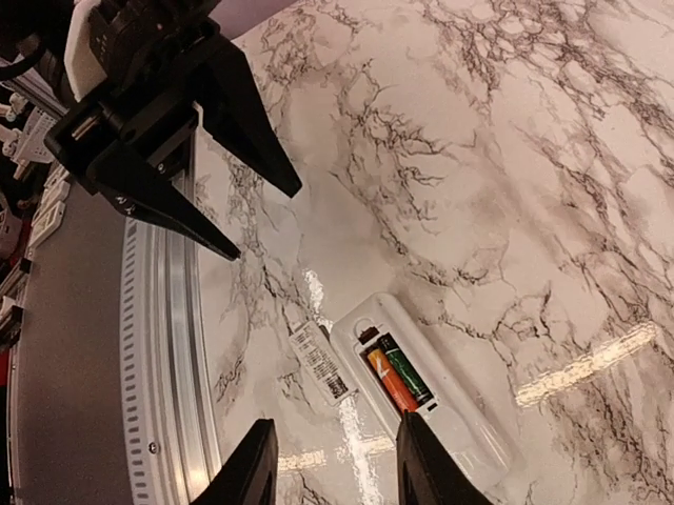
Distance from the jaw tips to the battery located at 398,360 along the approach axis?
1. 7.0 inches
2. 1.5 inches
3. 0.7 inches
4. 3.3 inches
4.
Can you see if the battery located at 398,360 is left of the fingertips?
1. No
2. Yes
1.
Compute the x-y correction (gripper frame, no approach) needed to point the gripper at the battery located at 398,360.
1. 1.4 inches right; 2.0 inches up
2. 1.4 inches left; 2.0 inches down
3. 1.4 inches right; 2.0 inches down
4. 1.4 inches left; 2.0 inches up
3.
